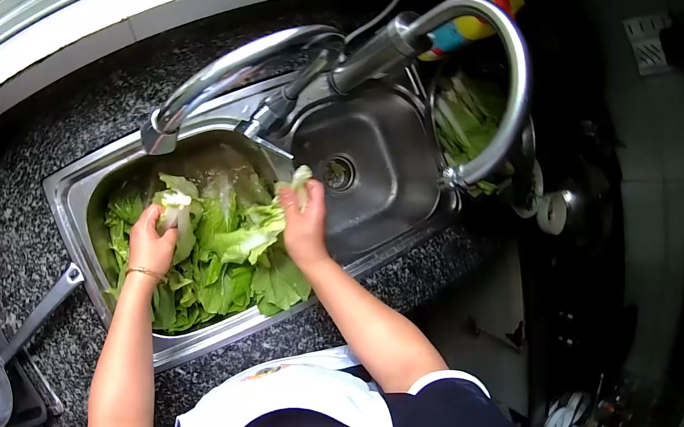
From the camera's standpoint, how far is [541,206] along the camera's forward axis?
0.77 meters

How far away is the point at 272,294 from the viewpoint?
1.728 feet

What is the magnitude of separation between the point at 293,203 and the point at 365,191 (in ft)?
1.20

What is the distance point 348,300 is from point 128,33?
1.555ft

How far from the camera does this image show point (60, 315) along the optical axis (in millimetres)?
390

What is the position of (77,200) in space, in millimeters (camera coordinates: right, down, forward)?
(-408, -23, 415)

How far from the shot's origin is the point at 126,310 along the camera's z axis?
0.35 meters

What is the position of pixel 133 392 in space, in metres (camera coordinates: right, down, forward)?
(-0.239, 0.217, 0.309)

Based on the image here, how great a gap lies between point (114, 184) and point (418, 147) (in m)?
0.64

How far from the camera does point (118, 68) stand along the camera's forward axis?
41.4cm

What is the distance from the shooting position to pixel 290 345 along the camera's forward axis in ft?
1.80

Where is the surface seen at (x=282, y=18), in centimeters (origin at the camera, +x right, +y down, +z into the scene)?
(-9.0, -34.2, 51.9)

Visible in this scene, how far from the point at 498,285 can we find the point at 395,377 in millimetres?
691

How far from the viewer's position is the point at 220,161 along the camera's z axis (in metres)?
0.61

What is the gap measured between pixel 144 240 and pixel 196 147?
0.807 ft

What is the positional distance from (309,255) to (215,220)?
0.745 ft

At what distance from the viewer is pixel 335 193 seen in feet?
2.56

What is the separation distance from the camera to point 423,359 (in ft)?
1.25
